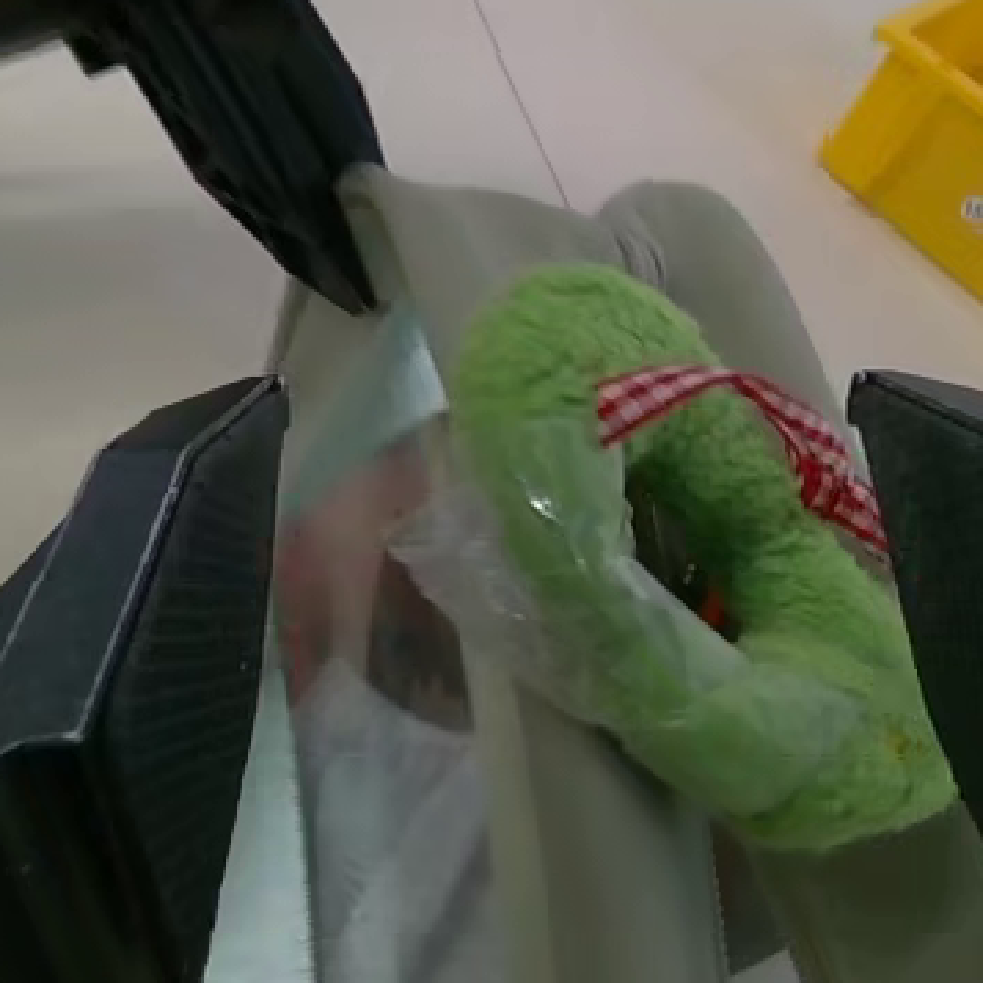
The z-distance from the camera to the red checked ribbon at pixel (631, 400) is 5 inches.
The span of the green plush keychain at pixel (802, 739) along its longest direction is 3 inches.
